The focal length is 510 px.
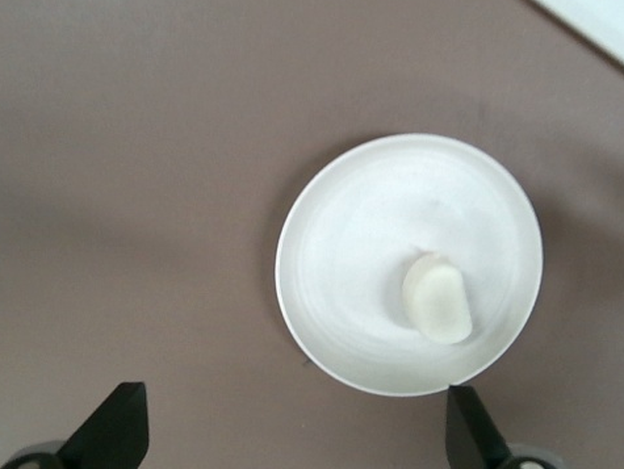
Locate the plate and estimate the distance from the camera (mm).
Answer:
(350, 243), 386 mm

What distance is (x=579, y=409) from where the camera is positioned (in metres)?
0.426

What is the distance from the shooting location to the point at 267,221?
38.1 cm

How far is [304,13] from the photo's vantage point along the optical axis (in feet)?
1.154

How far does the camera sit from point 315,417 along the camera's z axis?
0.415m

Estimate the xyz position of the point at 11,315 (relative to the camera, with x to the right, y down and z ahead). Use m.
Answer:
(-0.224, 0.061, 0.385)

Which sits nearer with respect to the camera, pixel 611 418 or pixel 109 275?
pixel 109 275

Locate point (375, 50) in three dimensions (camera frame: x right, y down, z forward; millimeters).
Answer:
(45, -132, 359)

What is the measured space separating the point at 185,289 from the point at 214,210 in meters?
0.064

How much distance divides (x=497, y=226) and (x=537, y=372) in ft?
0.435

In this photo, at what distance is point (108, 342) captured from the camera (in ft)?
1.289

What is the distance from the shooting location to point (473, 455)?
120 mm

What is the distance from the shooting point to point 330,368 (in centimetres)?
38.6

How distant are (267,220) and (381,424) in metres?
0.195

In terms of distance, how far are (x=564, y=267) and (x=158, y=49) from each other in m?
0.349

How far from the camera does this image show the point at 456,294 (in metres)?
0.364

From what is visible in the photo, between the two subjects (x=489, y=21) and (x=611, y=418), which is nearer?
(x=489, y=21)

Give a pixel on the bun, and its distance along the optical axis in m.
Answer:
(439,301), 0.364 m
